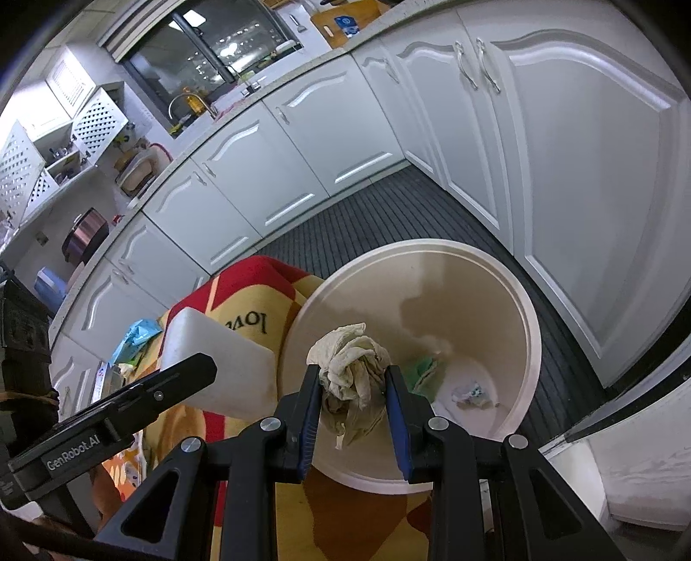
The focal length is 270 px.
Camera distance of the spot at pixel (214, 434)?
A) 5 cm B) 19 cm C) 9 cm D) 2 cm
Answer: B
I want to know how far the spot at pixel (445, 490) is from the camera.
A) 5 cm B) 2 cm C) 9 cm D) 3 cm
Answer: A
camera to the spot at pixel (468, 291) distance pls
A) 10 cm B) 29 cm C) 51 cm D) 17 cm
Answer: B
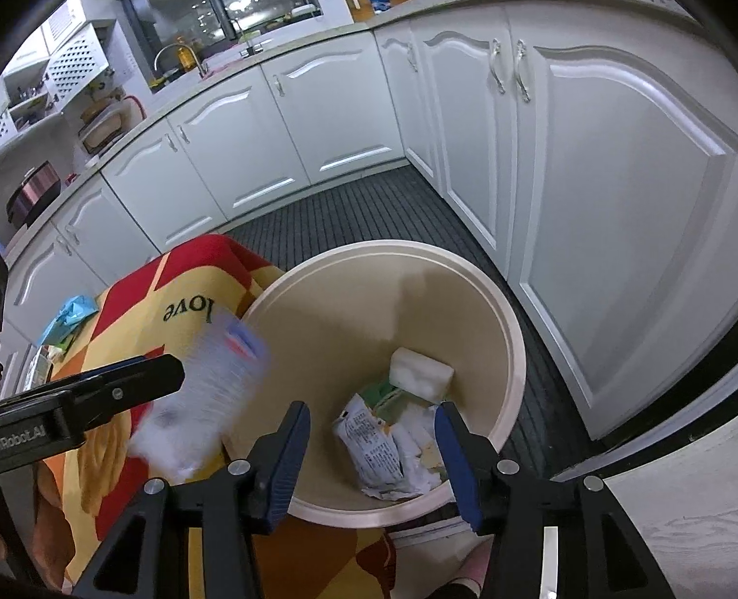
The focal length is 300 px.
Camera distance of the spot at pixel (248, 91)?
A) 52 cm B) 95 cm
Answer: B
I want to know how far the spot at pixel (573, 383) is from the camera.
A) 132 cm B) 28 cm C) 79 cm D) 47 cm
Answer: D
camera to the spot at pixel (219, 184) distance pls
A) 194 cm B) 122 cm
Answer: B
